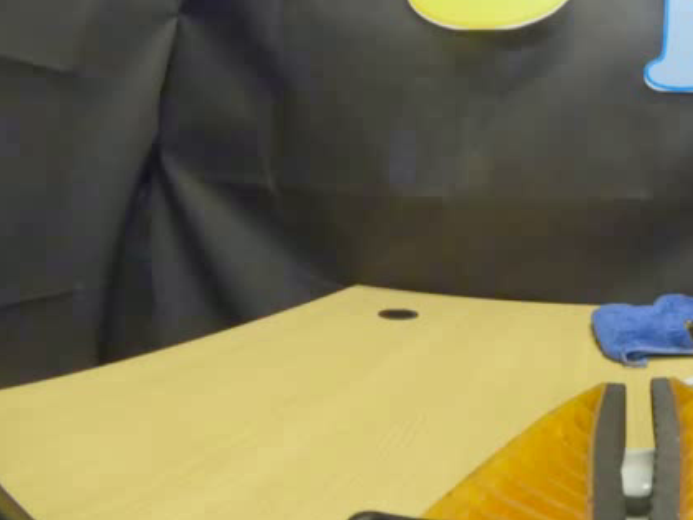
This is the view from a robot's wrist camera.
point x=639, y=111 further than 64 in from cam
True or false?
False.

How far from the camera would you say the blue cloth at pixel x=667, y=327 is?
20.8 in.

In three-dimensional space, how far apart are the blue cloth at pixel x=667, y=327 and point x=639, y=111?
15.4 in.

